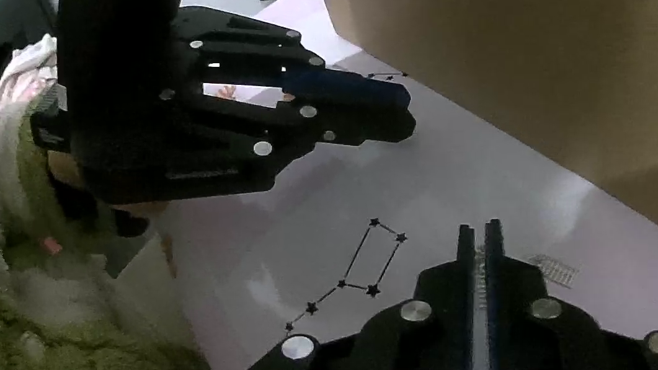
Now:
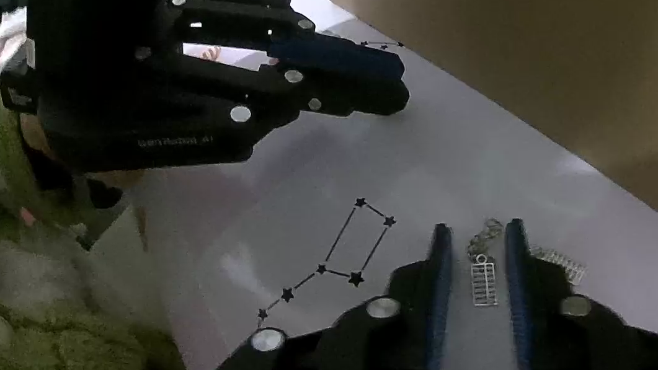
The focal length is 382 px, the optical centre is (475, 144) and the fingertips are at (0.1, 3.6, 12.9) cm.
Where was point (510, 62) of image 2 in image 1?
[504, 88]
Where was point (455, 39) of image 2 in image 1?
[454, 69]
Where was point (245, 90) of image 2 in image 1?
[263, 126]
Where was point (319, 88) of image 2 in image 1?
[332, 120]
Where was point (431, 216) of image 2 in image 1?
[445, 228]
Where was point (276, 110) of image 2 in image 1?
[294, 142]
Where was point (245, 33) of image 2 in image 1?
[258, 71]
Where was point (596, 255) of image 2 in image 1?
[589, 259]
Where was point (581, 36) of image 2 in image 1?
[562, 63]
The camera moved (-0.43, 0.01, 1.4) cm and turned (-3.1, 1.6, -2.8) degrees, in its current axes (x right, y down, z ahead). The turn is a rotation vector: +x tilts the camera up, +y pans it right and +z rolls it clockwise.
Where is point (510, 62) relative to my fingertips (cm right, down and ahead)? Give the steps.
Same point in image 1: (504, 88)
Lens distortion: small
Without the rotation = (504, 88) rotated by (3.1, -1.6, 2.8) degrees = (497, 68)
Shift in x = 497 - 510 = -13 px
Pixels from centre = 497 - 475 = 22 px
Depth = (focal length * move right - pixels from centre * move ahead) / shift = (382 * (-0.43) - 22 * 1.4) / (-13) = (-164.26 - 30.8) / (-13) = -195.06 / (-13) = 15.0 cm
Right of the camera = (x - centre x) * depth / focal length = (510 - 475) * 15.0 / 382 = 1.4 cm
Down from the camera = (y - centre y) * depth / focal length = (62 - 144) * 15.0 / 382 = -3.2 cm
Offset = (right, down, depth) - fingertips = (1.4, -3.2, 15.0) - (0.1, 3.6, 12.9) = (1.3, -6.8, 2.1) cm
Between the fingers? no
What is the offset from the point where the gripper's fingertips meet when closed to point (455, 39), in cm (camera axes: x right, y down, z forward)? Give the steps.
Same point in image 1: (454, 69)
Lens distortion: small
Without the rotation = (454, 69) rotated by (3.1, -1.6, 2.8) degrees = (447, 46)
Shift in x = 447 - 455 = -8 px, too small to triangulate
Estimated depth ≈ 16.7 cm
Right of the camera = (x - centre x) * depth / focal length = (455 - 475) * 16.7 / 382 = -0.9 cm
Down from the camera = (y - centre y) * depth / focal length = (39 - 144) * 16.7 / 382 = -4.6 cm
Offset = (right, down, depth) - fingertips = (-0.9, -4.6, 16.7) - (0.1, 3.6, 12.9) = (-1.0, -8.2, 3.8) cm
Between the fingers? no
